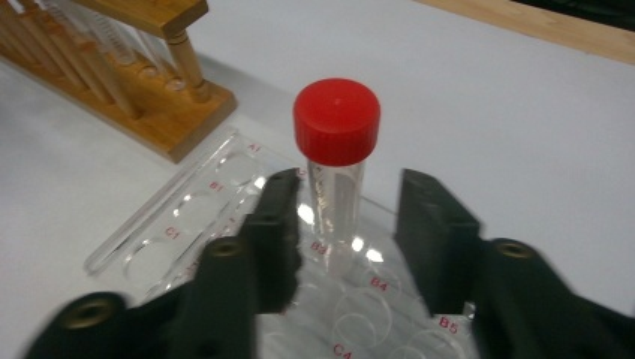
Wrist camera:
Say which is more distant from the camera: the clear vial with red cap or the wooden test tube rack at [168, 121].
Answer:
wooden test tube rack
